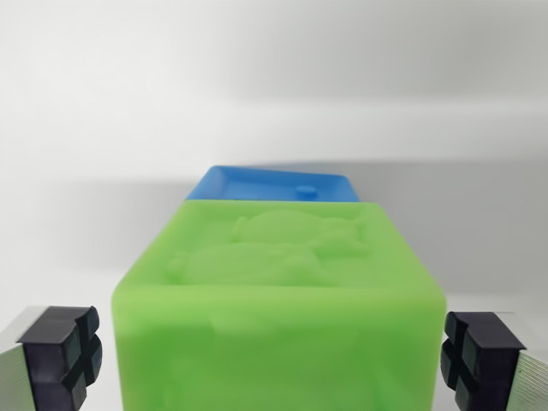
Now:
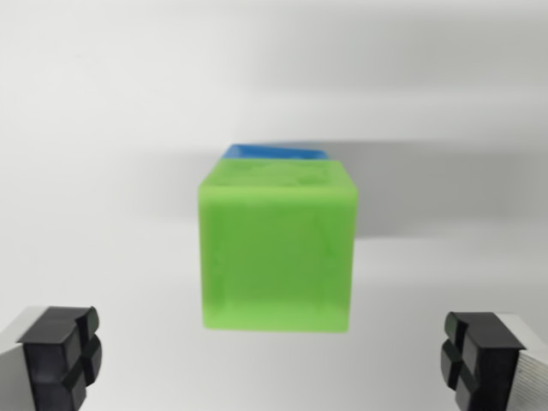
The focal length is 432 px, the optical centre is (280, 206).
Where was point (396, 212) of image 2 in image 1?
[445, 259]
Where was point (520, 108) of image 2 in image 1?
out of view
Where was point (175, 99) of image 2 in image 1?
[128, 105]
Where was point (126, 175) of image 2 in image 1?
[62, 214]
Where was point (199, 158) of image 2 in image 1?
[164, 188]
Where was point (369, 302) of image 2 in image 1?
hidden
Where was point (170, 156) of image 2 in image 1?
[124, 185]
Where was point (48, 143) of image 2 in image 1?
out of view
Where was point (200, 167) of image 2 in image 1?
[167, 200]
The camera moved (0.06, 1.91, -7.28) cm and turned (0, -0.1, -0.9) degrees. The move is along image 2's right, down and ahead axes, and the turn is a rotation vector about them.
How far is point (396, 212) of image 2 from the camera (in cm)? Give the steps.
Match in image 1: (445, 259)
Lens distortion: small
Without the rotation = (445, 259) rotated by (0, 0.1, 0.9) degrees = (445, 262)
Shift in y = 262 - 212 = 50 px
Pixels from centre = 262 - 206 = 56 px
Depth = (focal length × move down - pixels from centre × move ahead) / shift = (432 × 1.91 - 56 × (-7.28)) / 50 = (825.12 - (-407.68)) / 50 = 1232.8 / 50 = 24.7 cm
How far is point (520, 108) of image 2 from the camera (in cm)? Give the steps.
Match in image 1: out of view, so can't triangulate
Depth by eye ≈ 23.5 cm
